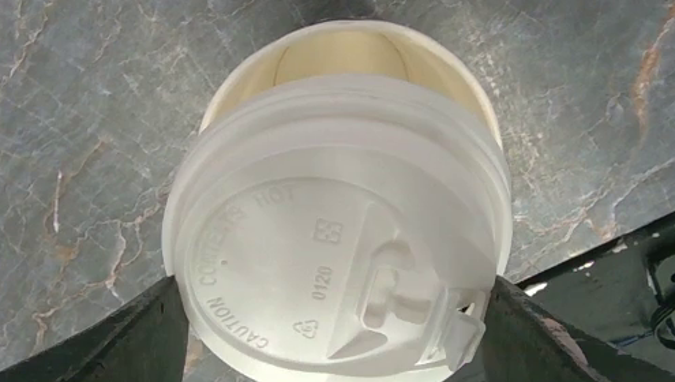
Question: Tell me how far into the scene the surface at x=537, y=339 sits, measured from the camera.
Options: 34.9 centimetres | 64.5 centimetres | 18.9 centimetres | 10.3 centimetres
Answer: 10.3 centimetres

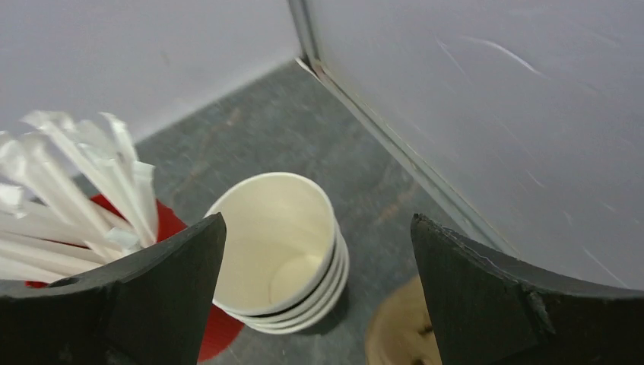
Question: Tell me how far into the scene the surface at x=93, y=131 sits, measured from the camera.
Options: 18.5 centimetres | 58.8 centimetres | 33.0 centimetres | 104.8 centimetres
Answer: 18.5 centimetres

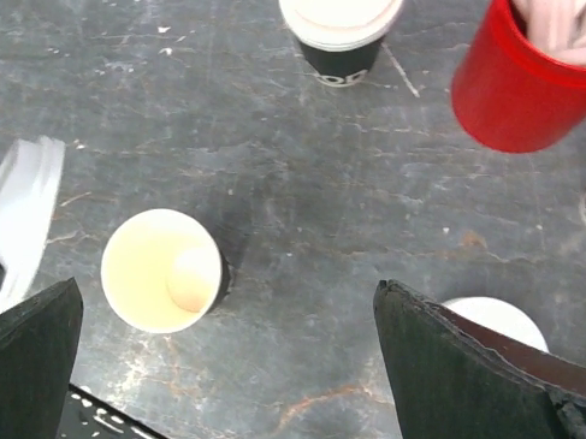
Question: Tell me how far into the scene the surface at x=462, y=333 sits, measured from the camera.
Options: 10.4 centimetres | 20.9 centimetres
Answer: 10.4 centimetres

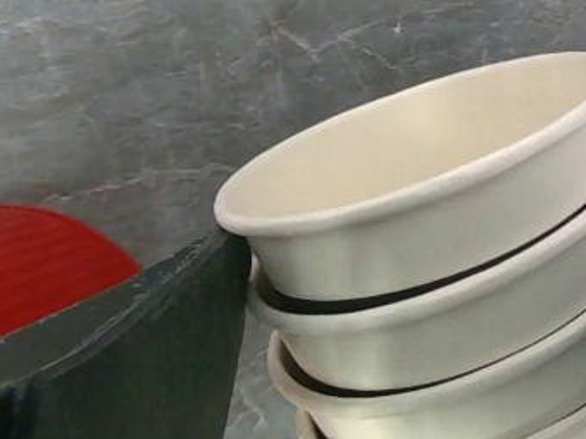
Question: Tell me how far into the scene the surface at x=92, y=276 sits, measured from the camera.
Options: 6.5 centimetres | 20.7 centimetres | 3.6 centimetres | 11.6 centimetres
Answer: 20.7 centimetres

